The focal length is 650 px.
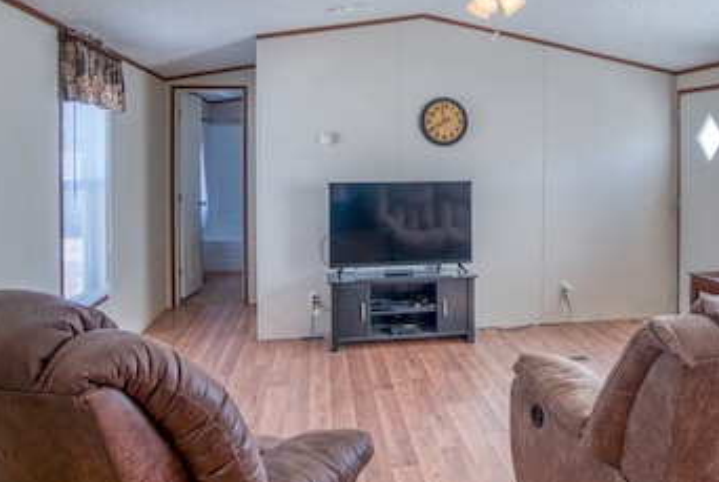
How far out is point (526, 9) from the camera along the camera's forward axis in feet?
14.1

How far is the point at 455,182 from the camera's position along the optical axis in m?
4.91

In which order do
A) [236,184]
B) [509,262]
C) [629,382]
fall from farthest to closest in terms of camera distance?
[236,184] > [509,262] > [629,382]

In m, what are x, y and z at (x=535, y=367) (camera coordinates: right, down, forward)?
(0.61, 0.43, 2.23)

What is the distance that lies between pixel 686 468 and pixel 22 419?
1.43 meters

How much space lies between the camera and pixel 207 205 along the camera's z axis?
348 inches

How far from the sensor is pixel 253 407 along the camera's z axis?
3861 millimetres

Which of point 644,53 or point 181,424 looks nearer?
point 181,424

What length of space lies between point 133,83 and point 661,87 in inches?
170

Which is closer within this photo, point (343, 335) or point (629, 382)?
point (629, 382)

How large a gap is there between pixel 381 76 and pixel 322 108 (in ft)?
1.69

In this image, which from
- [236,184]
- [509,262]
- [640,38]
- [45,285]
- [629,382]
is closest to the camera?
[629,382]

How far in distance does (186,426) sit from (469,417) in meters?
2.44

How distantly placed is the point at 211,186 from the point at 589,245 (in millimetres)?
5553

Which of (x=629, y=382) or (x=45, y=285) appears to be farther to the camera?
(x=45, y=285)

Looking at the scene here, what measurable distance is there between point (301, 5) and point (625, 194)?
10.0 feet

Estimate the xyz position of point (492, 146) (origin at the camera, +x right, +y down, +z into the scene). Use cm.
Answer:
(108, -76, 514)

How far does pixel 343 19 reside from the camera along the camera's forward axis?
483 cm

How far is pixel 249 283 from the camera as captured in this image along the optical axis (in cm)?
658

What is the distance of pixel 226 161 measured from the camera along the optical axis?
361 inches

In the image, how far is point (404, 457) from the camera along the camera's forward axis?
10.3 feet

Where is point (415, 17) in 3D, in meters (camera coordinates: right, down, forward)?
(0.44, -1.74, 4.99)

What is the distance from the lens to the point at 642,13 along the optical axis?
383cm
